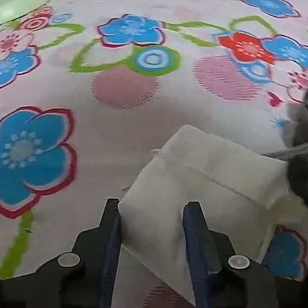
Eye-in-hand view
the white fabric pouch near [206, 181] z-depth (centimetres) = 13.2
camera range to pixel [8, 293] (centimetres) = 6.3
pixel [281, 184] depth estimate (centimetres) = 12.6
